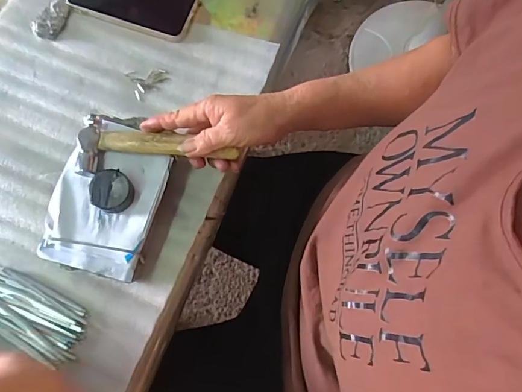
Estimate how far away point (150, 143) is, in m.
0.413
